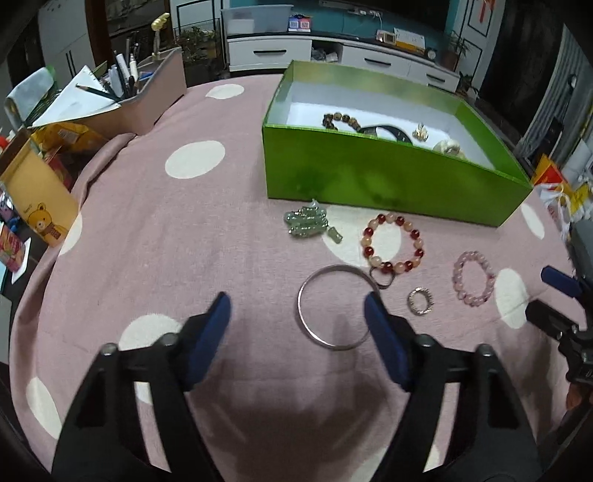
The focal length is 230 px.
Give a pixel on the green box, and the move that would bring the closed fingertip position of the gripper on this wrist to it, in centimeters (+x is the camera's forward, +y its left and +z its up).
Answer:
[371,174], offset (3.3, -5.7, 8.1)

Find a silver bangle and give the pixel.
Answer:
[299,306]

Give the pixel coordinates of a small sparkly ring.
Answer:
(410,302)

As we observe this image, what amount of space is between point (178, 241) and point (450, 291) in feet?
0.76

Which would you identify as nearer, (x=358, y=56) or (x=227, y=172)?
(x=227, y=172)

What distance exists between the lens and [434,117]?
28.4 cm

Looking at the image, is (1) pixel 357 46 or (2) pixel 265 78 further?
(1) pixel 357 46

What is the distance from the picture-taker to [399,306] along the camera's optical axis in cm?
15.0

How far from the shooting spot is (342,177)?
0.17 m

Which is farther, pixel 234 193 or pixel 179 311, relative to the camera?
pixel 234 193

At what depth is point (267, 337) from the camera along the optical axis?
5.35 inches

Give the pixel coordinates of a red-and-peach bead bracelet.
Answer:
(386, 219)

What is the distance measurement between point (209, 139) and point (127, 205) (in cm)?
12.7

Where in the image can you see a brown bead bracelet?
(343, 119)

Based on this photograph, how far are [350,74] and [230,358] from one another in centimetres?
35.1

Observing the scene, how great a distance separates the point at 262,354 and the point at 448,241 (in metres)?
0.19

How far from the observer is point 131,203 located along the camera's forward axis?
19.1cm

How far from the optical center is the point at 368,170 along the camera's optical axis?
16.1cm

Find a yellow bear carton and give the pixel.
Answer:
(41,208)

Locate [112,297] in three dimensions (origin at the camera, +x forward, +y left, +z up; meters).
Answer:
(0.138, 0.153, -0.052)

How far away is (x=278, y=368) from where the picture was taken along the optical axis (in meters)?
0.12

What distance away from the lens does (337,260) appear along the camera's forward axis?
169 millimetres

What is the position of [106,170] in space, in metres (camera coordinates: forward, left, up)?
(0.221, 0.260, 0.088)
